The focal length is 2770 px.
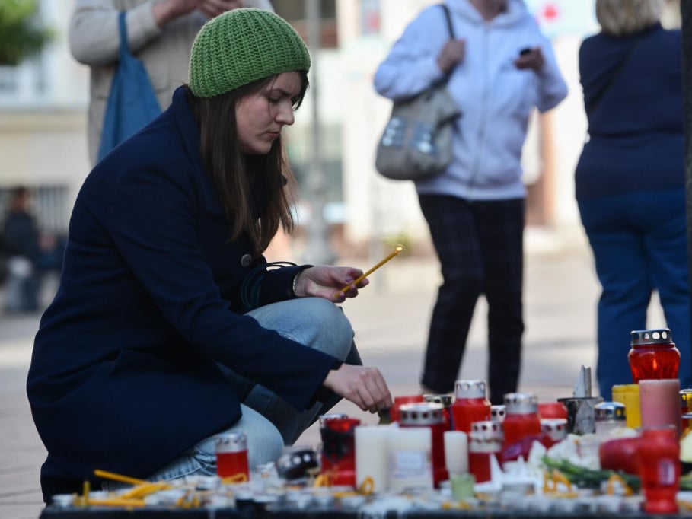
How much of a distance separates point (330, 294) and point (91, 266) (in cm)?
99

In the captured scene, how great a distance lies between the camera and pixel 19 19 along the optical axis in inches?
1620

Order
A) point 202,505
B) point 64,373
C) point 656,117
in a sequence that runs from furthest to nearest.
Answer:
point 656,117 → point 64,373 → point 202,505

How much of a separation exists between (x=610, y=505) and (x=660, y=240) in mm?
5505

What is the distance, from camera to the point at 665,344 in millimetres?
6774

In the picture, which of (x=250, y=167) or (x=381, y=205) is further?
(x=381, y=205)

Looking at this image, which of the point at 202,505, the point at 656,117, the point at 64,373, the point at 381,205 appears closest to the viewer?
the point at 202,505

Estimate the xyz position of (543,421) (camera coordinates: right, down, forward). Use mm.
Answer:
(409, 337, 5748)

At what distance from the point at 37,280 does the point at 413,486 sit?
35.3 metres

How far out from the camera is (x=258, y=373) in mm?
6110

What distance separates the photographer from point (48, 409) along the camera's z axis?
625 centimetres

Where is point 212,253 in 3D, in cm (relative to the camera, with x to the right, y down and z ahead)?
(-32, -2, 667)

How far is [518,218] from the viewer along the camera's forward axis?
10935 millimetres

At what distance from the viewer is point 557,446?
216 inches

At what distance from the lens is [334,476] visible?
545 cm

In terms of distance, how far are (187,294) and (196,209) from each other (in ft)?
1.30

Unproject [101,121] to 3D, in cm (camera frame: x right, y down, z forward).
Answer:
(-83, -47, 944)

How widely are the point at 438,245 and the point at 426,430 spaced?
5.36m

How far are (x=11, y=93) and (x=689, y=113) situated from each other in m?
60.0

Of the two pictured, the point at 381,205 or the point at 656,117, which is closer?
the point at 656,117

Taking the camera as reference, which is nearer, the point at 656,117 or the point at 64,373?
the point at 64,373

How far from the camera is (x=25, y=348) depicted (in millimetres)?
24888

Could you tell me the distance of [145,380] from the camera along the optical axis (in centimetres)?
626
